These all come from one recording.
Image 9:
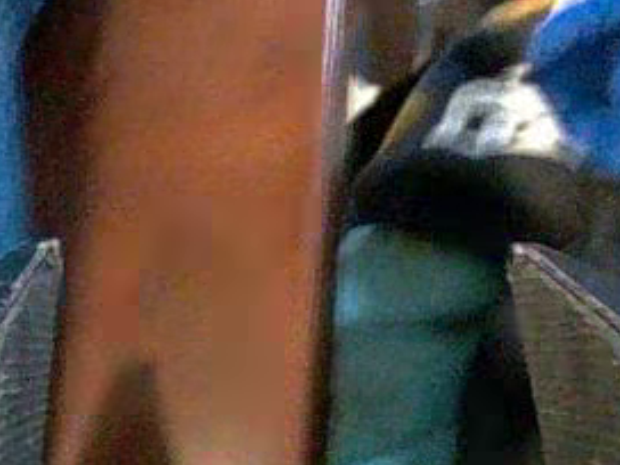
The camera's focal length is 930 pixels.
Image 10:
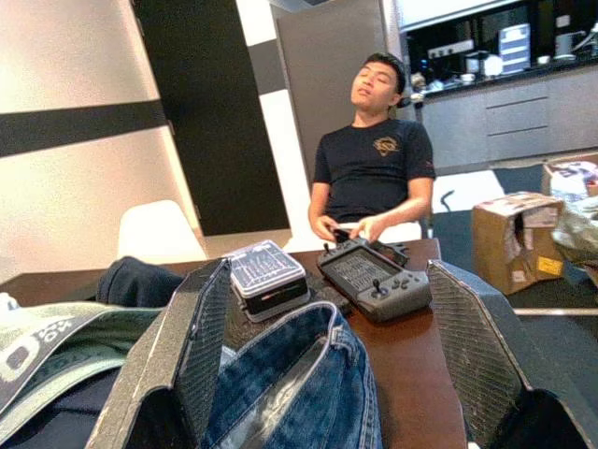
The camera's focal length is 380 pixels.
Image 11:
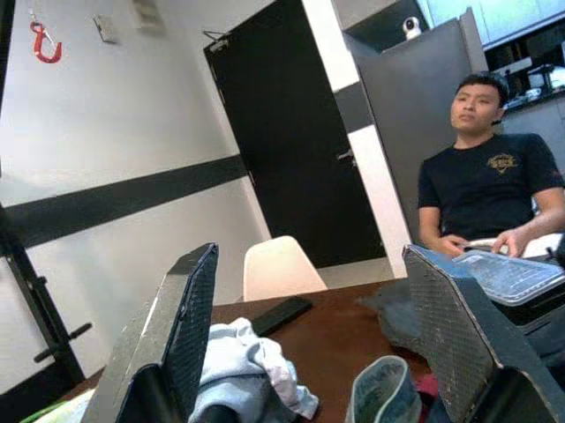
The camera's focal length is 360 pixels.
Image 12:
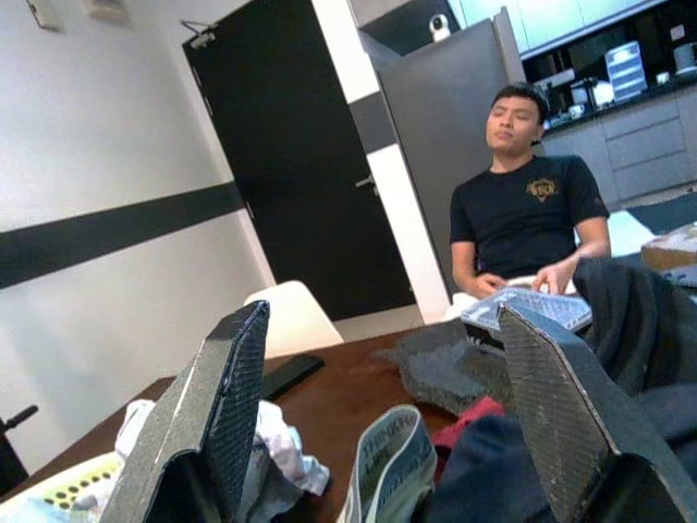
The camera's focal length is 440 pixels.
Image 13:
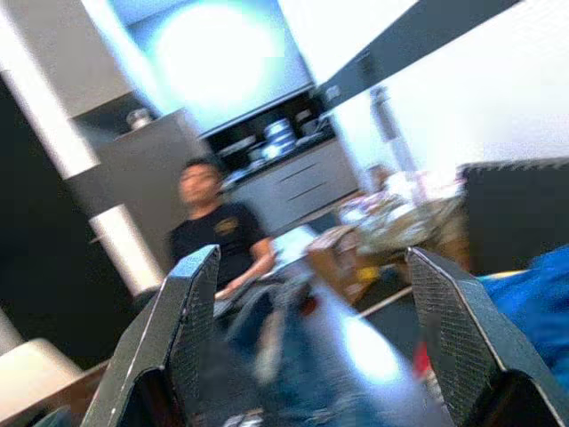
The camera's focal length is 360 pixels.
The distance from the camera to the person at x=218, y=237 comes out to 1.319 metres.
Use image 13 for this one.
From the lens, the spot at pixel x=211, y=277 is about 0.098 metres away.
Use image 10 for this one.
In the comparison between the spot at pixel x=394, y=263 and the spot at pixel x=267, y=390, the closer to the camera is the spot at pixel x=267, y=390.
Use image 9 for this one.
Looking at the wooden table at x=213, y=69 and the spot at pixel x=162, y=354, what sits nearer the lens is the spot at pixel x=162, y=354.
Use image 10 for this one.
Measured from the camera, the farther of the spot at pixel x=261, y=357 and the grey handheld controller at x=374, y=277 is the grey handheld controller at x=374, y=277.
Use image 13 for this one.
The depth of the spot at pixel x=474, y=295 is 0.079 metres.
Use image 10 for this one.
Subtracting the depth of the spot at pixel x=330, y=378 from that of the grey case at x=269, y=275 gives 0.240 metres.
